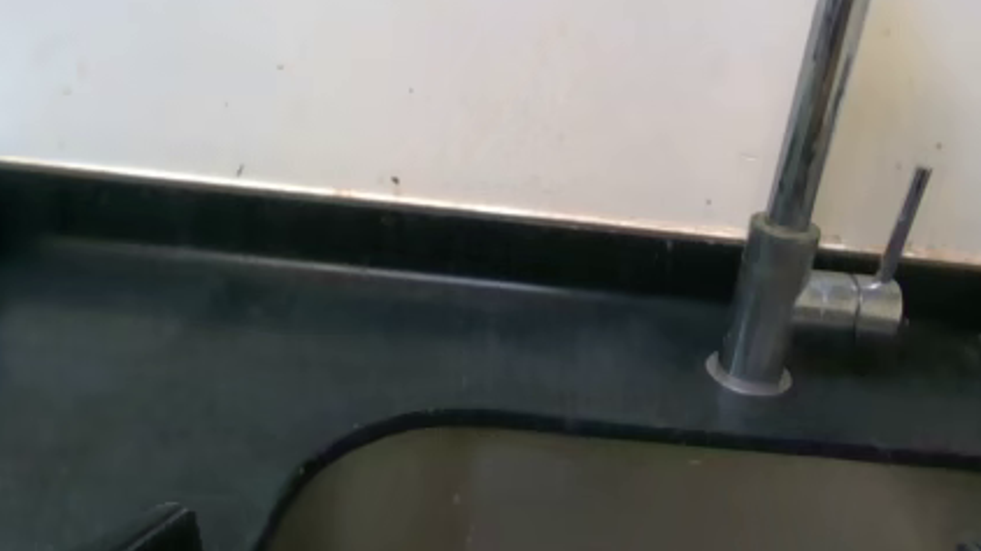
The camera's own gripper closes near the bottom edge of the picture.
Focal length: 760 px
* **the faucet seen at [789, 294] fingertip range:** 0.328 metres
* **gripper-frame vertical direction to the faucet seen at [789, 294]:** down
